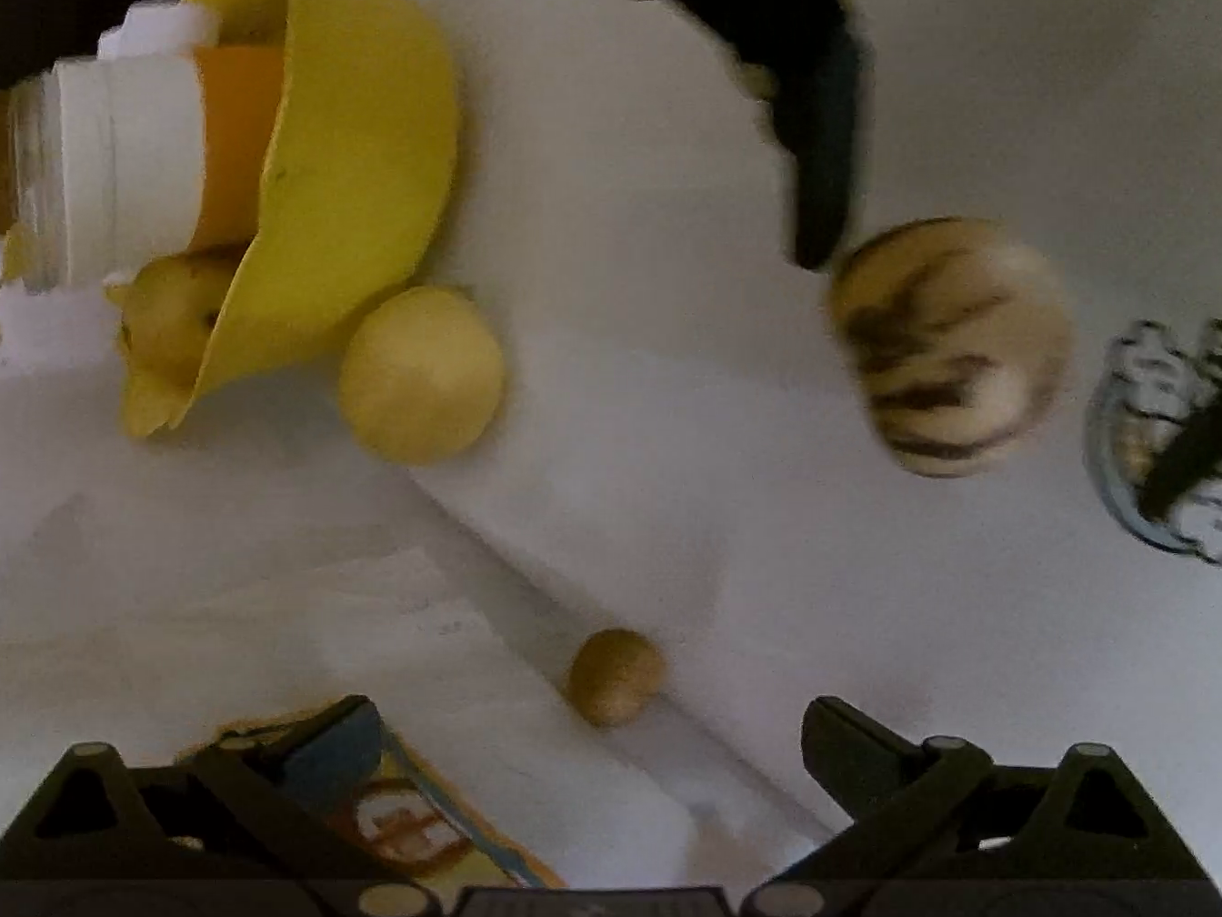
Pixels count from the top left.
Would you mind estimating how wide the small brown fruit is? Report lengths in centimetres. about 3.0 centimeters
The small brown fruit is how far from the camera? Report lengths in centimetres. about 21.0 centimeters
